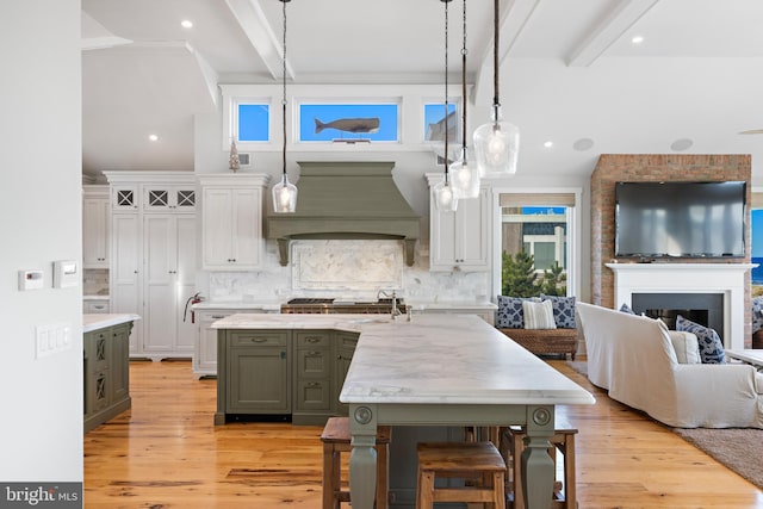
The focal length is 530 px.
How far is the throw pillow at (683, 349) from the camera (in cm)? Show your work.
Endpoints: (668, 330), (701, 362)
Real span ≈ 36.7 cm
Apparent span = √((701 − 668)² + (362 − 330)²) = 46 px
Depth = focal length × real span / apparent span = 530 × 36.7 / 46 = 422.8 cm
